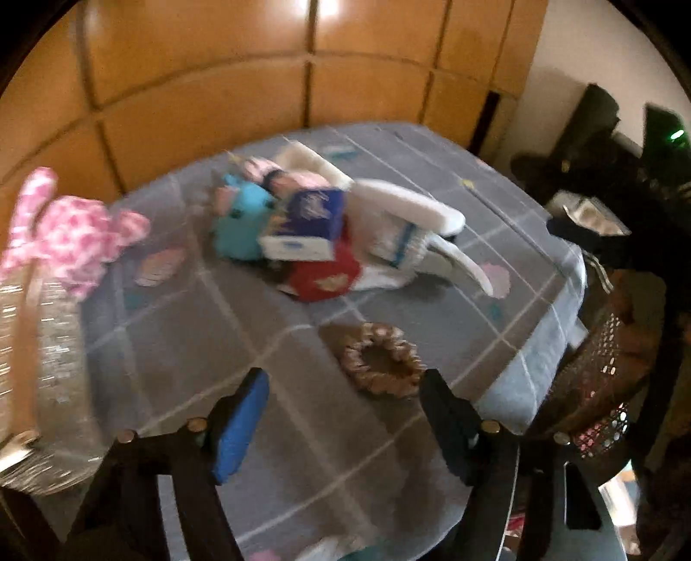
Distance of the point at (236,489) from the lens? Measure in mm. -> 134 mm
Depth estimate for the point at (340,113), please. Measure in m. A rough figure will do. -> 0.48 m
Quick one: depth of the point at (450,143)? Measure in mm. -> 542 mm
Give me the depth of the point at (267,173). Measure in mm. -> 287 mm
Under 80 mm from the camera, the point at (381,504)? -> No
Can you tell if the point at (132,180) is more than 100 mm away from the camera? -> Yes
